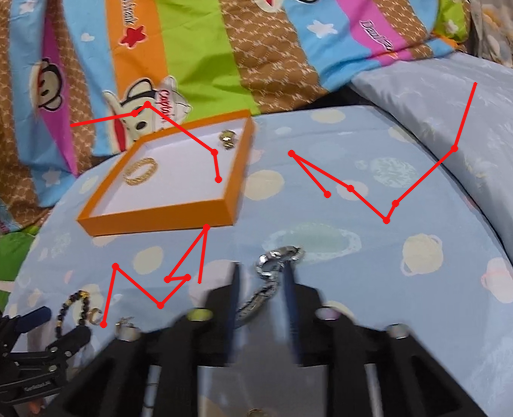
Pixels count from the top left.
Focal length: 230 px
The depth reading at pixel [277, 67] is 39.5cm.
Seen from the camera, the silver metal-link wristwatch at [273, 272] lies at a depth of 16.3cm.
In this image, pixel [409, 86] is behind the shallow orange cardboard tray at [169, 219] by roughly 6.0cm.
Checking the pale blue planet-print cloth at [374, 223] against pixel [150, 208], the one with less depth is the pale blue planet-print cloth at [374, 223].
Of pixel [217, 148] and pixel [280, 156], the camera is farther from pixel [217, 148].
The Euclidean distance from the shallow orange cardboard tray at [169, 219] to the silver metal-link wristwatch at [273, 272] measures 11.1cm.
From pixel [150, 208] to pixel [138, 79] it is 41.1cm.
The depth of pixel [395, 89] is 27.2cm.
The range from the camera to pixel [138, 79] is 42.9cm.
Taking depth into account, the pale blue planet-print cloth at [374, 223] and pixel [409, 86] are 26.5cm apart.
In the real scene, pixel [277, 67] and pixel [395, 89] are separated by 22.9cm, point to point.
